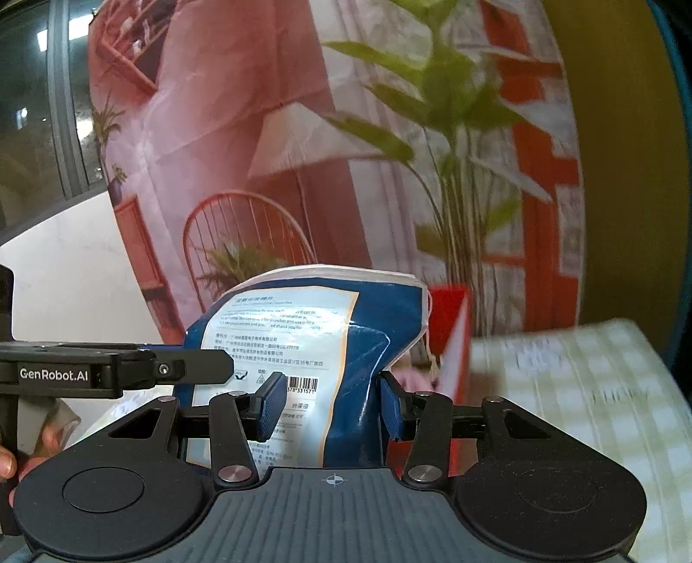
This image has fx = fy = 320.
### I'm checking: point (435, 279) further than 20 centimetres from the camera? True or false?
True.

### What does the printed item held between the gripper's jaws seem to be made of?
It seems to be made of flexible, glossy plastic.

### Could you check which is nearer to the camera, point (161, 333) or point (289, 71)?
Point (289, 71).

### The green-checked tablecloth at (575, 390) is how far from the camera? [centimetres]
32.0 centimetres.

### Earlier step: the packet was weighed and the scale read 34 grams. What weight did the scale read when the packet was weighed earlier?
34 grams

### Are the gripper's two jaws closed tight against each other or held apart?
The jaws are held apart, with an item between them.

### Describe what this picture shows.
A dark gripper holds a printed packet in front of a red container on a checked cloth, with a backdrop showing a plant, a lamp and a chair behind.

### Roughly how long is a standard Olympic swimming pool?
50 metres

